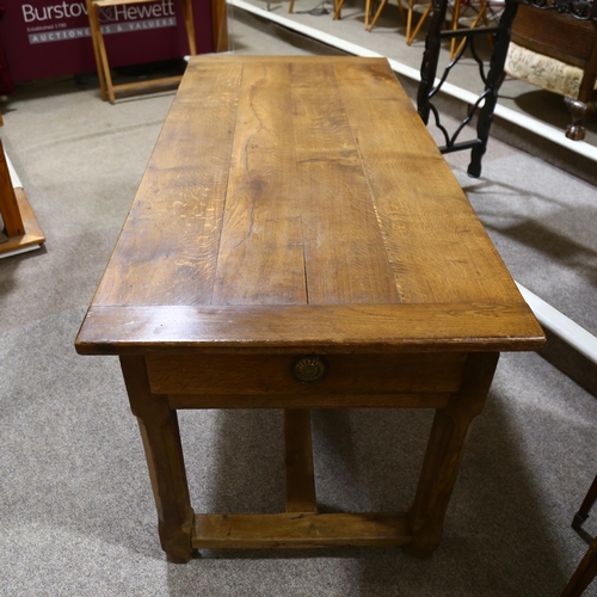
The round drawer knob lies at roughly 5 feet from the camera.
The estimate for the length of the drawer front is 2 feet.
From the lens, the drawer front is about 5 feet away.
